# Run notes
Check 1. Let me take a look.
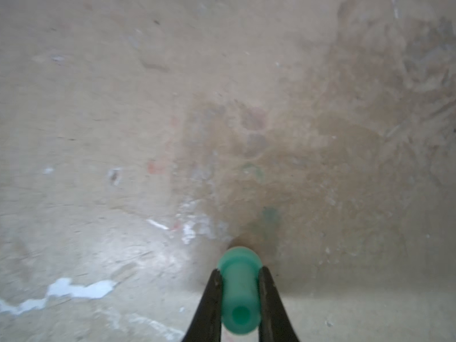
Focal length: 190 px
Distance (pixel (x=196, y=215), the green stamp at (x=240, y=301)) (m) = 0.052
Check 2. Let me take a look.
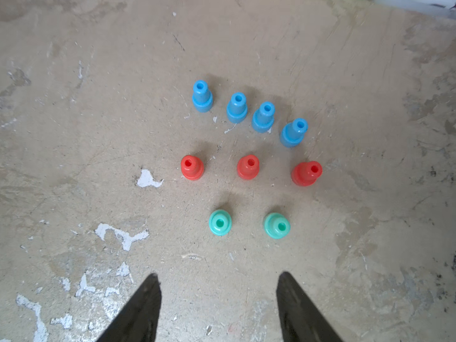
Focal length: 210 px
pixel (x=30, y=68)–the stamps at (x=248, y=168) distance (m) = 0.323
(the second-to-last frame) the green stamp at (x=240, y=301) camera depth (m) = 0.078
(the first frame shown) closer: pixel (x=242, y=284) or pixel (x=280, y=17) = pixel (x=242, y=284)
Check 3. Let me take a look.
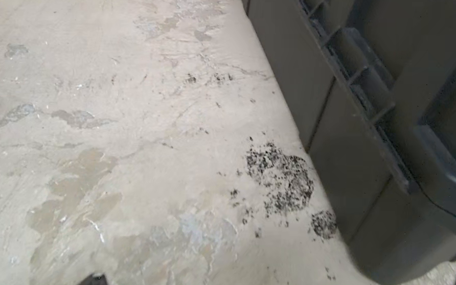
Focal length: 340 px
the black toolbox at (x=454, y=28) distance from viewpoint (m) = 0.112
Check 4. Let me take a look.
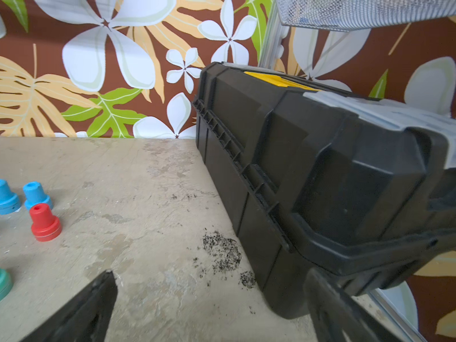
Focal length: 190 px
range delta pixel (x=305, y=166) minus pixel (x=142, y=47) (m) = -0.275
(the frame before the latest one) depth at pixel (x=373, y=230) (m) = 0.189
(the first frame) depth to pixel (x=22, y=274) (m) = 0.122
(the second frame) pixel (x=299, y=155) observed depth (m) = 0.273
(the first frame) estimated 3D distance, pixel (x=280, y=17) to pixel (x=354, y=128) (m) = 0.074
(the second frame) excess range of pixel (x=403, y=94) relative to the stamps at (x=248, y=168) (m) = 0.068
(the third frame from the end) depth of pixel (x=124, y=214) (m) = 0.248
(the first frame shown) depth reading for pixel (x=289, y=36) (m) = 0.109
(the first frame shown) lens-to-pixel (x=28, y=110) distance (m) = 0.117
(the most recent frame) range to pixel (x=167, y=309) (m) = 0.181
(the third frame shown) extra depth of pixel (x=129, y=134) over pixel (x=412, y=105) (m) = 0.131
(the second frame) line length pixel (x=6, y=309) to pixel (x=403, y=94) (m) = 0.536
